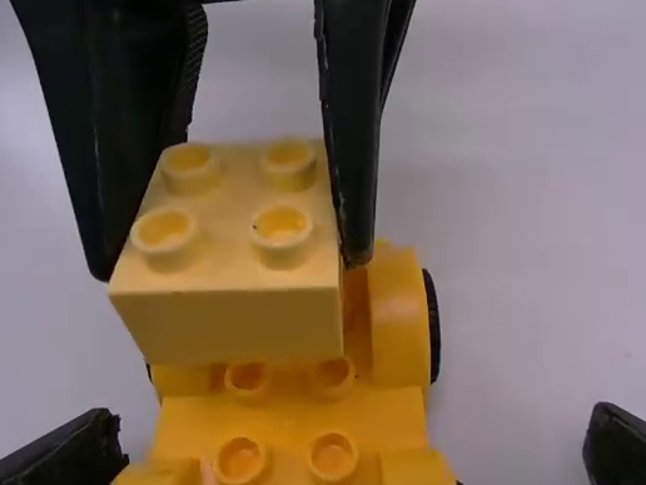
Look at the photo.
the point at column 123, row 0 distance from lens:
4.0 in.
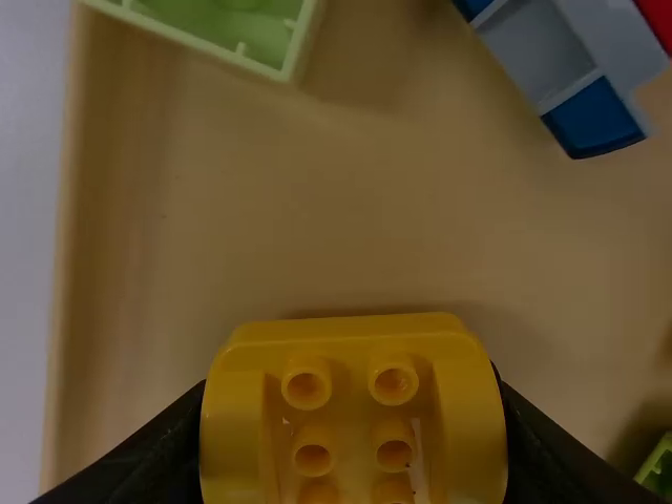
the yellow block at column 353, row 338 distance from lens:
3.0 in.
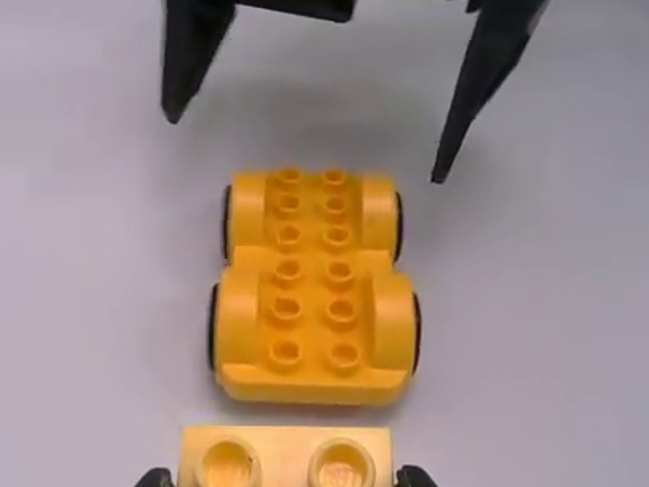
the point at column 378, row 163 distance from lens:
11.0 in.
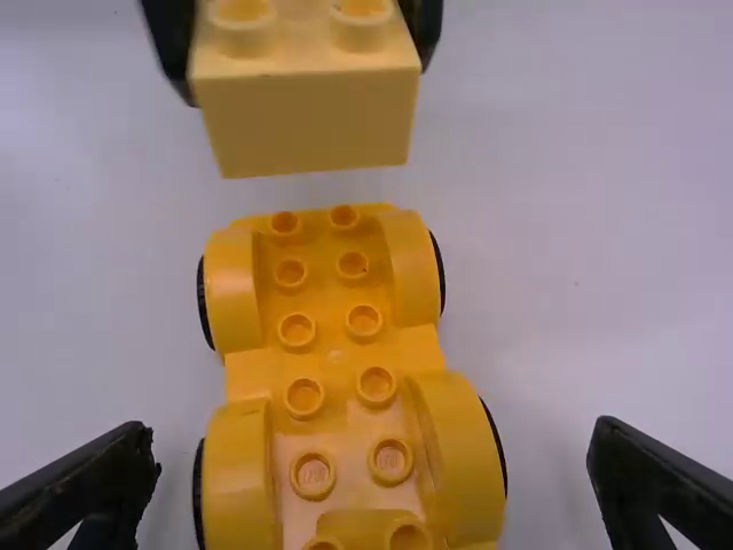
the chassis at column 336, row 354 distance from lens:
4.1 in.
